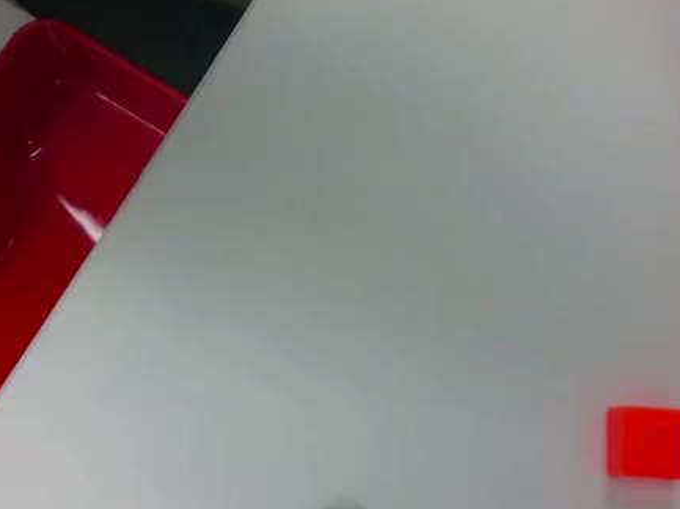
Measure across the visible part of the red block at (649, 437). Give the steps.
True size ≈ 1.6 cm
Opposite edges: (649, 407), (649, 479)
Apparent size = 479 - 407 = 72 px
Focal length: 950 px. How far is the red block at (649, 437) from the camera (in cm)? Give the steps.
Distance = focal length * true size / apparent size = 950 * 1.6 / 72 = 21.1 cm
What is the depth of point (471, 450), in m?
0.220
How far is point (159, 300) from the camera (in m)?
0.227
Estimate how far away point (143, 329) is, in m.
0.226
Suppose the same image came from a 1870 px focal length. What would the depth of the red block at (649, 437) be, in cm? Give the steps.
Distance = focal length * true size / apparent size = 1870 * 1.6 / 72 = 41.6 cm
